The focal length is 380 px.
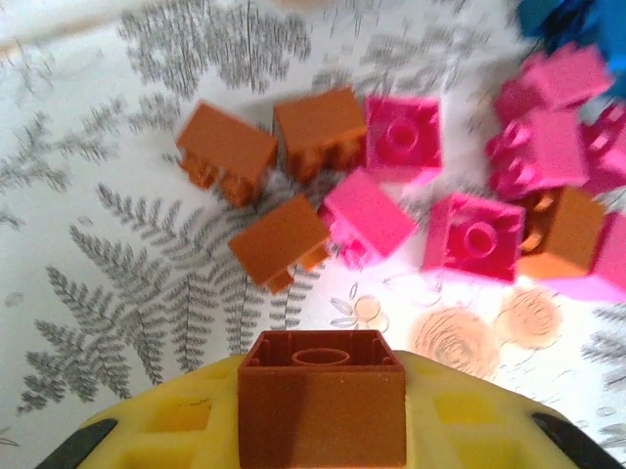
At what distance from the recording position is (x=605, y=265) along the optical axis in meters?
0.145

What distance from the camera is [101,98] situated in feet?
0.537

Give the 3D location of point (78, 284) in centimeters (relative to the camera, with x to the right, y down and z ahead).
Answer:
(-9.5, 2.0, 15.0)

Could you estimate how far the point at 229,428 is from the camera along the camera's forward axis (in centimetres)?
6.1

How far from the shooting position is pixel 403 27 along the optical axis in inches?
7.39

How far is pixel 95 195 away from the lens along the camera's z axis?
15.7 centimetres

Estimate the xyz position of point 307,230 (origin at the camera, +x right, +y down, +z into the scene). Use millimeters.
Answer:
(-3, -2, 133)

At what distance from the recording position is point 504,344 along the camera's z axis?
6.58 inches

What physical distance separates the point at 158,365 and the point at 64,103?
118 millimetres

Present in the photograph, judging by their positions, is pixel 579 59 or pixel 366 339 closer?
pixel 366 339

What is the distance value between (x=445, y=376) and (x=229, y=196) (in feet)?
0.345

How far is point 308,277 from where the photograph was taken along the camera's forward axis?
162 millimetres

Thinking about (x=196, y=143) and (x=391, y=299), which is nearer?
(x=196, y=143)

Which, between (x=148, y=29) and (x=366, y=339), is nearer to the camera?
(x=366, y=339)

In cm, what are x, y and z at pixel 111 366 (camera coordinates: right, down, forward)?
(-8.0, 5.1, 14.7)

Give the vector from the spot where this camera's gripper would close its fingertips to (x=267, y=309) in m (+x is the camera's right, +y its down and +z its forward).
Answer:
(-0.022, -0.004, 0.064)

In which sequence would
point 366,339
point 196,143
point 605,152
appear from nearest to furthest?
point 366,339, point 196,143, point 605,152

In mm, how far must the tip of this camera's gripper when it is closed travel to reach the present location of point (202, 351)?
76

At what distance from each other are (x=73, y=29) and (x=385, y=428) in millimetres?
200

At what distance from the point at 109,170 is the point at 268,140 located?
74 millimetres

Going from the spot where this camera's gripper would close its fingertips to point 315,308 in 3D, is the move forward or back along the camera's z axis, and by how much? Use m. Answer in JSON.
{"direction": "forward", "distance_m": 0.066}

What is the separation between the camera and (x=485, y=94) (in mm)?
187

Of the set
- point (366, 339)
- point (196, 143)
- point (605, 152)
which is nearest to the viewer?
point (366, 339)

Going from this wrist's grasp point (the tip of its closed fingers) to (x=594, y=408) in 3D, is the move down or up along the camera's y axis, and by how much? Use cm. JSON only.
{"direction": "down", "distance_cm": 4.3}

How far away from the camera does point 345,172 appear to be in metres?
0.170

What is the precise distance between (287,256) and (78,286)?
8.8 centimetres
